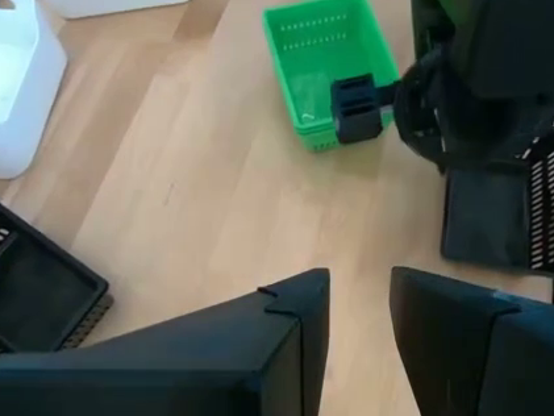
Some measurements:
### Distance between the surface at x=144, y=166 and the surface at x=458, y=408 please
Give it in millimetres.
The real-world distance between the surface at x=144, y=166 and the surface at x=458, y=408 is approximately 456 mm.

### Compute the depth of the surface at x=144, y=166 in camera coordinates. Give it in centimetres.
Looking through the camera, the surface at x=144, y=166 is about 47.9 cm away.

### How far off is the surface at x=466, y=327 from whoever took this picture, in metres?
In this image, the depth of the surface at x=466, y=327 is roughly 0.067 m.

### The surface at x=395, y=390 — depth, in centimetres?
The range from the camera to the surface at x=395, y=390 is 37.4 cm.

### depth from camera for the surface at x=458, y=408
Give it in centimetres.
The surface at x=458, y=408 sits 6.3 cm from the camera.

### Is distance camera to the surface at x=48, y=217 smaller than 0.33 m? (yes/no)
no

